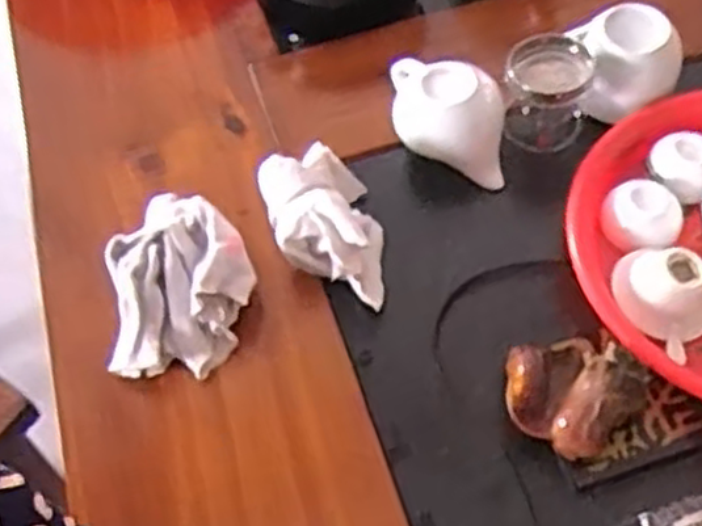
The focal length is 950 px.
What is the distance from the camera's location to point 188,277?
0.633 meters

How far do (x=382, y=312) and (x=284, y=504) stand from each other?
0.139m

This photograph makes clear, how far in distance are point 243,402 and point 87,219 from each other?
209mm

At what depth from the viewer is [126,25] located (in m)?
0.926

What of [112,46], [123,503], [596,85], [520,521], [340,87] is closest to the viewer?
[520,521]

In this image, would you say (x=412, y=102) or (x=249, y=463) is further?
(x=412, y=102)

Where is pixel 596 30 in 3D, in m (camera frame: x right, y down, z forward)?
(0.180, -0.171, 0.693)

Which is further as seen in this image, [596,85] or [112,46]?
[112,46]

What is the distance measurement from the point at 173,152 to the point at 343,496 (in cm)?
31.5

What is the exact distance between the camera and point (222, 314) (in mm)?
625

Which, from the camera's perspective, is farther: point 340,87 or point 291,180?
point 340,87

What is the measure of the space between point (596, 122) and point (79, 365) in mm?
409

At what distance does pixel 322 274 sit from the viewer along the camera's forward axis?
65.3cm

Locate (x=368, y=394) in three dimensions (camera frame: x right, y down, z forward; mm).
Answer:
(11, 84, 623)

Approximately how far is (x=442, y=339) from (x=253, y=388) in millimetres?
129

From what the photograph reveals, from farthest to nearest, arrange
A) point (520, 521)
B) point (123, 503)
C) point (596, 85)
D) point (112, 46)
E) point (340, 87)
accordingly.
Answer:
point (112, 46) > point (340, 87) > point (596, 85) > point (123, 503) > point (520, 521)

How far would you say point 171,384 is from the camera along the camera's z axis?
636mm

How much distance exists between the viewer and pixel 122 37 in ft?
3.071

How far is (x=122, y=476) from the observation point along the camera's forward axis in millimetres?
628

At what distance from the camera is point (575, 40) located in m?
0.691

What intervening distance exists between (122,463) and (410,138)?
0.981 feet

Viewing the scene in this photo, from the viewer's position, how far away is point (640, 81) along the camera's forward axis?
26.99 inches

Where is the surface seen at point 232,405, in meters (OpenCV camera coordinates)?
(-0.077, 0.093, 0.629)
